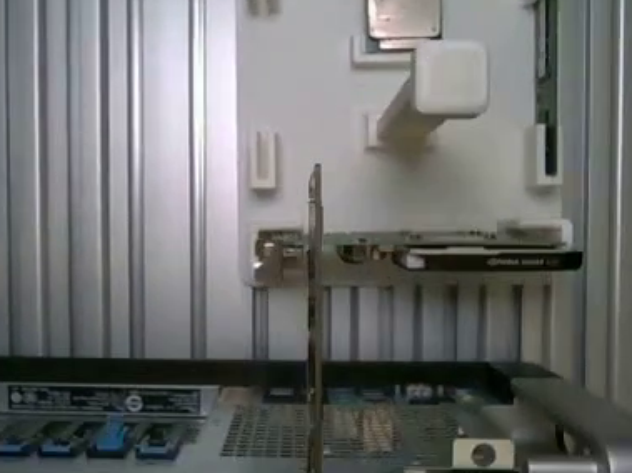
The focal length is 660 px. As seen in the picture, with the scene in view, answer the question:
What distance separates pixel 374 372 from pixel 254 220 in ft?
0.378

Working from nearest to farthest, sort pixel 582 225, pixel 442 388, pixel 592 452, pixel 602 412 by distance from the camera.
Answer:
pixel 592 452, pixel 602 412, pixel 442 388, pixel 582 225

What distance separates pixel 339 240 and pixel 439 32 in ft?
0.457

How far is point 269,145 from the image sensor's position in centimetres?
38.3

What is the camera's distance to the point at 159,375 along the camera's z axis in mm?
385

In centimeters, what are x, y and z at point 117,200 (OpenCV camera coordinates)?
(-12.3, -2.2, 39.9)

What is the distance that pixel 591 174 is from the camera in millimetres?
411

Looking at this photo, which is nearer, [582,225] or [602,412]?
[602,412]

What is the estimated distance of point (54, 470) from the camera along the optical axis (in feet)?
0.798

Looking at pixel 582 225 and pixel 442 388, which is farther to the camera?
pixel 582 225

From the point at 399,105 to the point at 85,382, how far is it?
9.55 inches

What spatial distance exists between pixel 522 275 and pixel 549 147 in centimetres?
8.1

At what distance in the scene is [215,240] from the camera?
401 mm

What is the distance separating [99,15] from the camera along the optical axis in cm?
40.0

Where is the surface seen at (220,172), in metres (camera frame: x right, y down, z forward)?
(-0.059, -0.039, 0.401)

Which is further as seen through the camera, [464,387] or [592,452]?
[464,387]

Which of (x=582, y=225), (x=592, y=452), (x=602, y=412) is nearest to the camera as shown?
(x=592, y=452)

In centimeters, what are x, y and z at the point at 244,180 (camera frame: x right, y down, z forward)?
(-4.4, -3.3, 39.4)

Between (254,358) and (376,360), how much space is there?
0.246ft

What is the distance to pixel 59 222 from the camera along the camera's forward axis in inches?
15.61

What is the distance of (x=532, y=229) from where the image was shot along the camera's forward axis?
0.366 meters

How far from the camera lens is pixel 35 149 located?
0.396m

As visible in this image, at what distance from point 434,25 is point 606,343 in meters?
0.218
